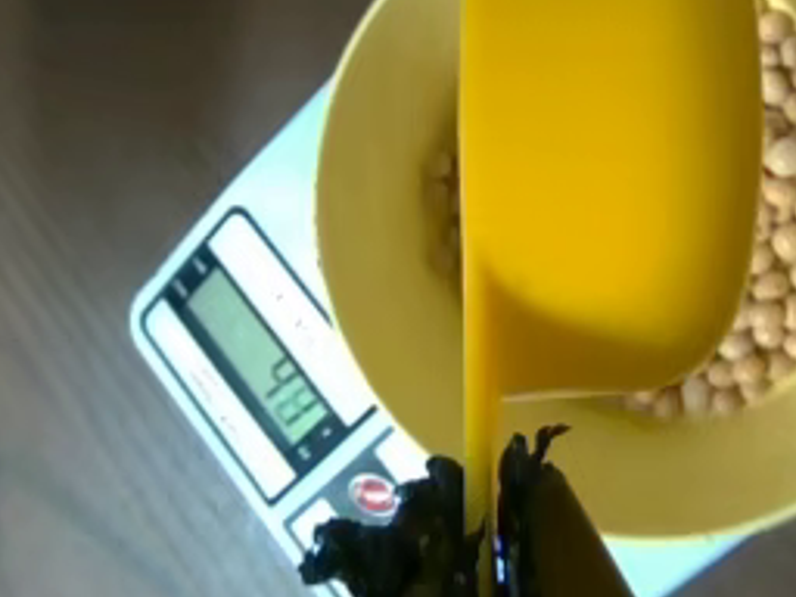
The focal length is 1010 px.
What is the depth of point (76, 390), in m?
0.325
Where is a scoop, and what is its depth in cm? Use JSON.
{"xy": [607, 13], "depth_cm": 9.8}
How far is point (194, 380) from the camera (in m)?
0.290
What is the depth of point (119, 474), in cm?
32.0
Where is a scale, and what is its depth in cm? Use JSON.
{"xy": [240, 349], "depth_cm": 28.2}
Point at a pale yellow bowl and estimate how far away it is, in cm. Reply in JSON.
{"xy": [726, 474], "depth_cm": 18.7}
